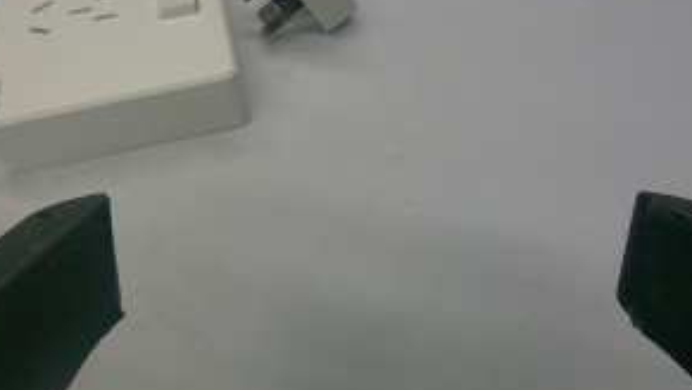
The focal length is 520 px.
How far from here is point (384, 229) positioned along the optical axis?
0.160 m

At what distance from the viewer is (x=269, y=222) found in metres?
0.161

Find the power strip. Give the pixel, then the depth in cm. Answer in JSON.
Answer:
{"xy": [101, 24], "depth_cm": 17.7}

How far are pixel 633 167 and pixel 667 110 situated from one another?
3.1 centimetres

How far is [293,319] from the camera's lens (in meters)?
0.144

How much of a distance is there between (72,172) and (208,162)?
4.7 cm

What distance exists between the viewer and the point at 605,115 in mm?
183

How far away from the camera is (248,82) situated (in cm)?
19.5

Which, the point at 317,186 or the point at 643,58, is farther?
the point at 643,58

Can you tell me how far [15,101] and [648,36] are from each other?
0.755ft

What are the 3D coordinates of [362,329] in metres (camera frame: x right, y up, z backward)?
(0.004, -0.037, -0.143)

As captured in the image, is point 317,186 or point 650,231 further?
point 317,186

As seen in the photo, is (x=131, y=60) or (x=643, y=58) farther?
(x=643, y=58)

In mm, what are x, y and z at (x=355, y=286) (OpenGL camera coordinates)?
(2, -26, -149)

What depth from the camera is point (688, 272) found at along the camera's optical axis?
8.0 cm

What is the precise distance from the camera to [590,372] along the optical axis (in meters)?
0.137

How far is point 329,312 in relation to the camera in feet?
0.477

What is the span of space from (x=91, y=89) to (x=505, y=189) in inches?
5.35
